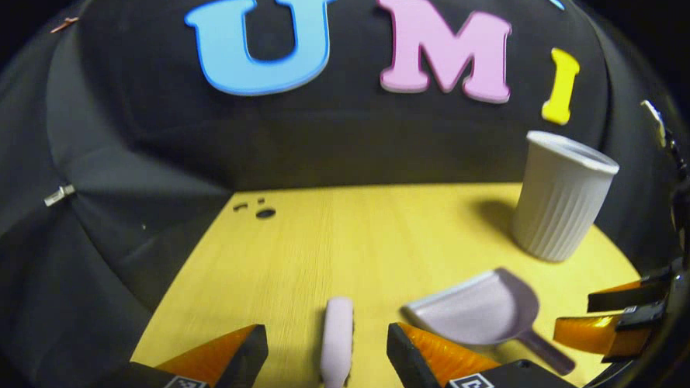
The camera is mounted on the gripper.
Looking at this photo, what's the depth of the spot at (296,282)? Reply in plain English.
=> Looking through the camera, the spot at (296,282) is about 338 millimeters away.
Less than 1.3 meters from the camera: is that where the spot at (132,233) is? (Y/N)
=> Y.
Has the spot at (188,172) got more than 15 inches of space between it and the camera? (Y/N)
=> Y.
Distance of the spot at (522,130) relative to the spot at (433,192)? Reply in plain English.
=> distance from the spot at (433,192) to the spot at (522,130) is roughly 304 millimeters
